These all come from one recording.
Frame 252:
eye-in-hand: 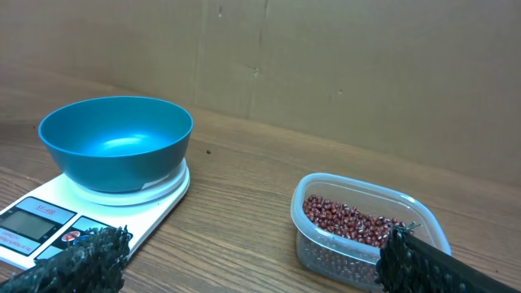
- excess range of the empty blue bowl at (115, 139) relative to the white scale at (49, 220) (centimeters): 10.7
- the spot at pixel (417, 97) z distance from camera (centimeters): 52.8
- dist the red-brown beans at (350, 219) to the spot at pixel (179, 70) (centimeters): 52.5
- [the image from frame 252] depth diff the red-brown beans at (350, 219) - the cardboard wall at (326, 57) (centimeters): -23.0
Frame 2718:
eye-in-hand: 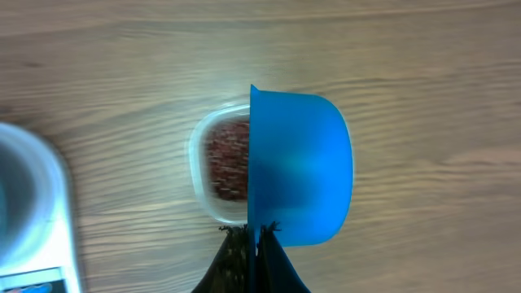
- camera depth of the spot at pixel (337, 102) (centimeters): 34.1
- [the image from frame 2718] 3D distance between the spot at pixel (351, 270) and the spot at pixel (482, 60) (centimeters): 34.4
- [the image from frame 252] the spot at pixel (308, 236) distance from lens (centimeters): 25.3
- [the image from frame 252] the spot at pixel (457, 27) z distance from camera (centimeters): 46.6
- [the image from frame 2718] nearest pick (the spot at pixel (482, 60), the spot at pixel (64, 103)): spot at pixel (64, 103)
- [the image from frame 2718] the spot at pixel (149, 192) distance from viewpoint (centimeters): 31.1
